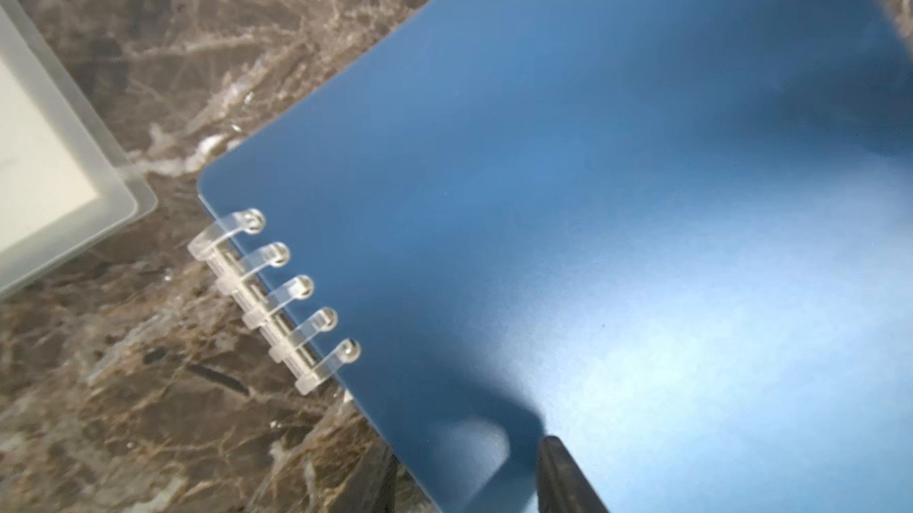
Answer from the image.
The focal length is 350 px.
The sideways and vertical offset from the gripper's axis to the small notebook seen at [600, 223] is 3.8 centimeters right and 5.3 centimeters up.
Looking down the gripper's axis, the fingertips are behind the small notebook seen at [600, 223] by 3.0 centimeters.
